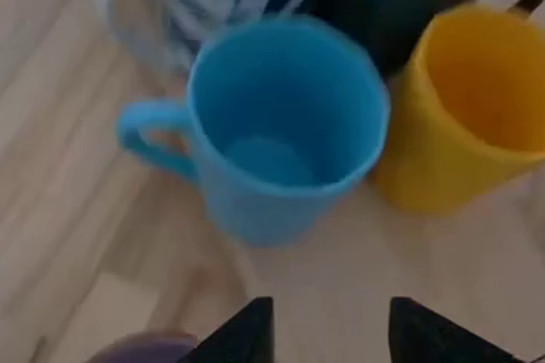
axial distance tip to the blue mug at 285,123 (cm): 18.5
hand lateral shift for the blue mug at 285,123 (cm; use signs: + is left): +1.7
